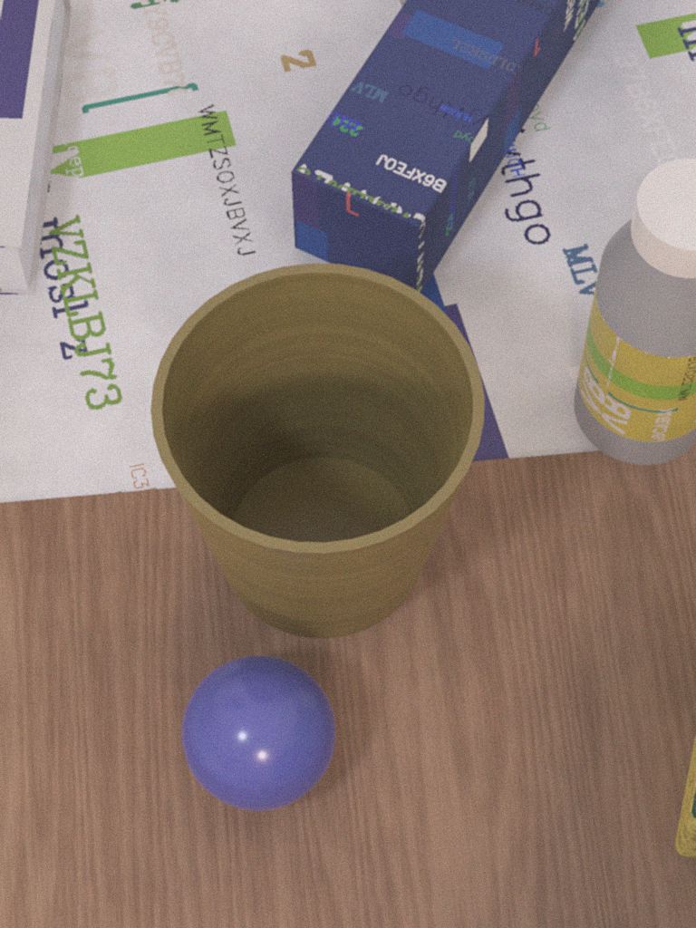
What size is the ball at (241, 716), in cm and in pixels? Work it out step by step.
Physical span ≈ 4.2 cm
Endpoints: (203, 678), (312, 787)
Span in pixels = √((312 - 203)² + (787 - 678)²) = 154 px
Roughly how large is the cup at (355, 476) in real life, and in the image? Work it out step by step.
Physical span ≈ 10.2 cm
Endpoints: (246, 278), (414, 583)
Span in pixels = √((414 - 246)² + (583 - 278)²) = 348 px
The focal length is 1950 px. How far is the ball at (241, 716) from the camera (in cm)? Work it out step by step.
Depth = focal length · physical span / span in pixels = 1950 · 4.2 / 154 = 53.2 cm
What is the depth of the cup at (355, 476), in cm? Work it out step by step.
Depth = focal length · physical span / span in pixels = 1950 · 10.2 / 348 = 57.2 cm
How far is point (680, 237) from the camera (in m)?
0.52
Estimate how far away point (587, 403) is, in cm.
59.6
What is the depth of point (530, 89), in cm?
65.4
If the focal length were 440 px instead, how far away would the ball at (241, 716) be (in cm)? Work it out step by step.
Depth = focal length · physical span / span in pixels = 440 · 4.2 / 154 = 12.0 cm
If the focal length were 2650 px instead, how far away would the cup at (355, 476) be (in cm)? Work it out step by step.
Depth = focal length · physical span / span in pixels = 2650 · 10.2 / 348 = 77.7 cm
